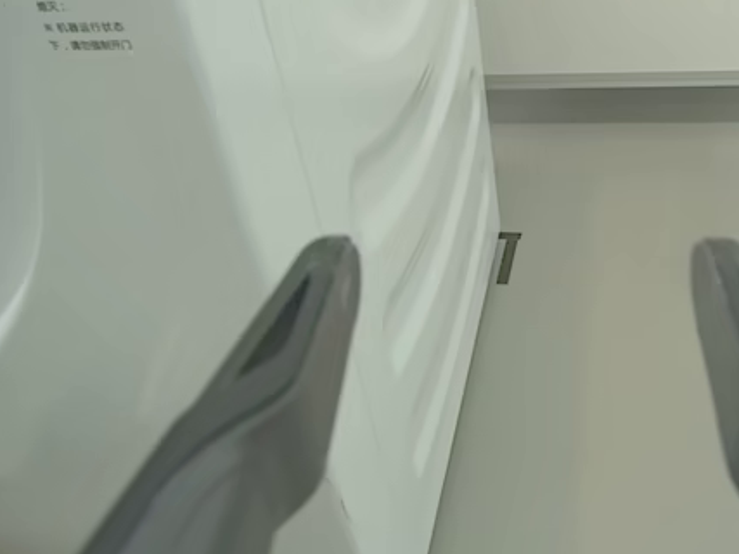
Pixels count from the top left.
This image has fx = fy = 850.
From the lens, the spot at (198, 101) is about 11.9 inches away.
From the lens, the spot at (37, 497) is about 19.3 inches away.
The image puts the spot at (471, 400) at a depth of 29.4 inches.
In camera coordinates, the spot at (198, 438) has a depth of 3.3 inches.
Seen from the camera, the spot at (604, 253) lies at a depth of 34.7 inches.
